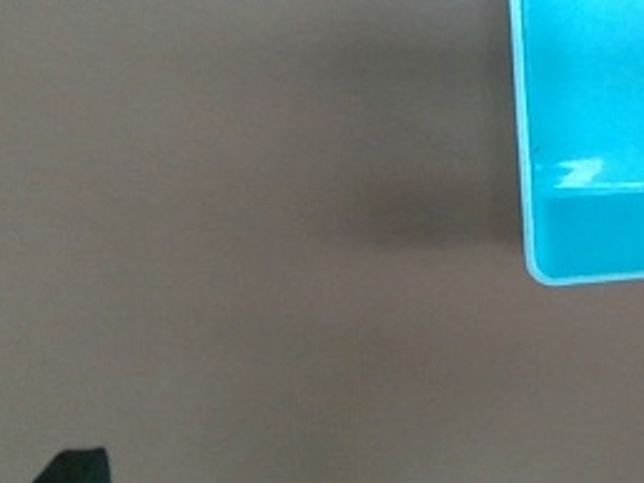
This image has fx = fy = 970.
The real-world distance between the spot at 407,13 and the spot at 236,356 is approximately 0.24 m.
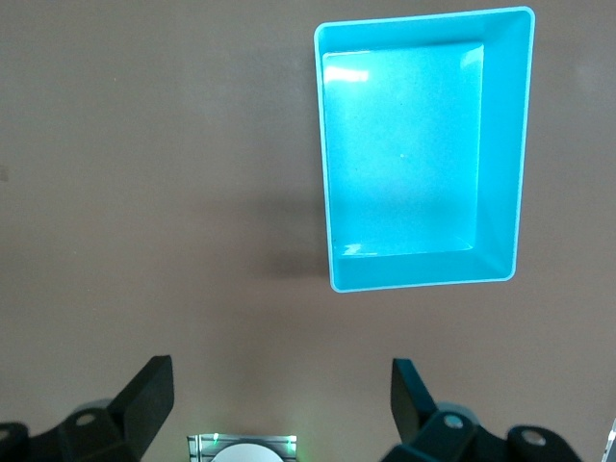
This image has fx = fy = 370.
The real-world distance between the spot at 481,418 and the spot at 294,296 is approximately 0.41 m.
